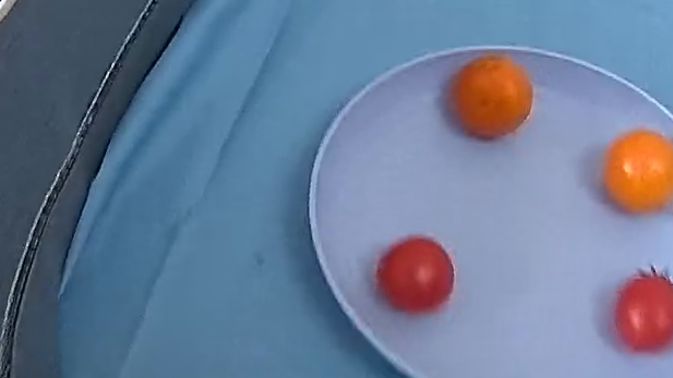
Which would need a smaller patch of clear table to be put down, the orange fruit near (x=491, y=87) or the plate near (x=521, y=343)? -> The orange fruit.
For the slowest grab of the plate near (x=521, y=343), should the gripper parked at the left or right edge of the picture be used? -> Left.
Which one is the better candidate to cover up the other by being placed over it, the plate near (x=521, y=343) or the orange fruit near (x=491, y=87)? -> The plate.
